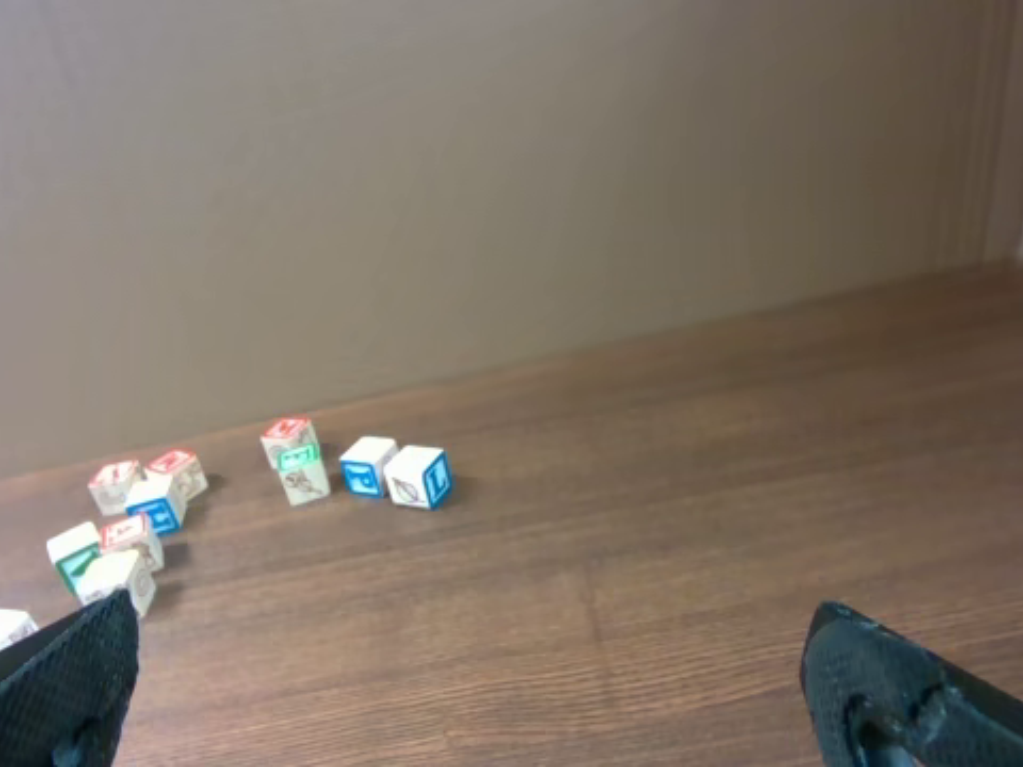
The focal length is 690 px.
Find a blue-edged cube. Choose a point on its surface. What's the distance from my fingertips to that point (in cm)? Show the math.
Where the fingertips would meet: at (469, 635), depth ≈ 9.5 cm
Blue-edged cube: at (371, 450), depth ≈ 48.8 cm
Ahead = object depth − fingertip depth = 48.8 − 9.5 = 39.3 cm
Right of the fingertips ≈ -7.0 cm
Down from the fingertips ≈ 1.4 cm
Total distance = √(ahead² + right² + down²) = √(39.3² + (-7.0)² + 1.4²) = 39.9 cm
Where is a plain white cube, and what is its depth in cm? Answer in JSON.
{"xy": [5, 625], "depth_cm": 38.5}
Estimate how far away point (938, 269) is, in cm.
63.6
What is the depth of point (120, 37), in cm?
50.6
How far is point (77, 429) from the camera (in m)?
0.64
